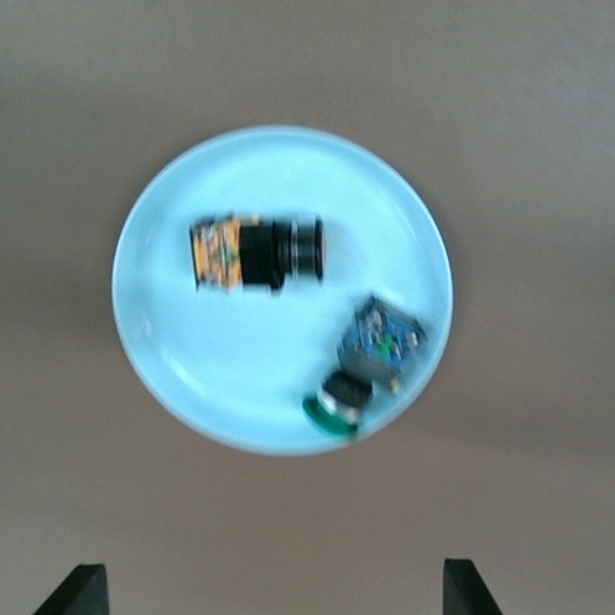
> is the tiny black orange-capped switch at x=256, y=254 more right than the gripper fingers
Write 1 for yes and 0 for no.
0
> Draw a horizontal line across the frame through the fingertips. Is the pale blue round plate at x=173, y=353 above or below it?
Above.
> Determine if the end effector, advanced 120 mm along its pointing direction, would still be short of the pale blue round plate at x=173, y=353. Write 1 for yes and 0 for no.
1
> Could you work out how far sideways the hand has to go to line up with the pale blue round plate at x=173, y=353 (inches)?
3.0 in left.
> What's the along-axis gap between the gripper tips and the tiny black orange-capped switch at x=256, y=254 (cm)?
Roughly 13.2 cm.
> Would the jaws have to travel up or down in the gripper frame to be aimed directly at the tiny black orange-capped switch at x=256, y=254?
Up.
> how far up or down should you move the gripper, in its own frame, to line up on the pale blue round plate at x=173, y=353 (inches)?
1.9 in up.
